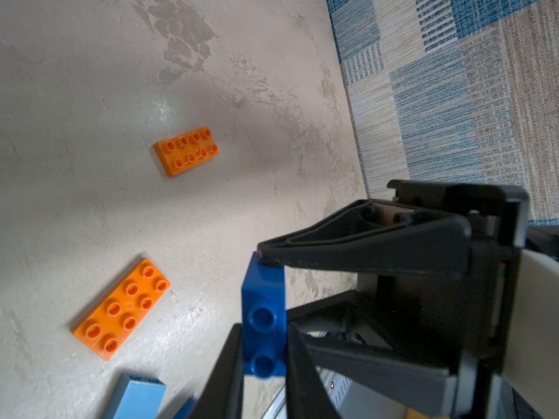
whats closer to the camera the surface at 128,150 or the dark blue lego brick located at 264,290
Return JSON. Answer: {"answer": "dark blue lego brick located at 264,290"}
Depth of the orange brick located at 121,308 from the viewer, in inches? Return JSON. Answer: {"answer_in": 6.7}
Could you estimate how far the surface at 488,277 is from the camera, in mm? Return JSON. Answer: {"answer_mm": 94}
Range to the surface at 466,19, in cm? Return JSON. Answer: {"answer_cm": 51.1}
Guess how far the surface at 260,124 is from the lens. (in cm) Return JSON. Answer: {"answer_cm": 34.1}
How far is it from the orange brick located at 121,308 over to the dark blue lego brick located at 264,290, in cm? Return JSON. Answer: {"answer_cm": 14.9}
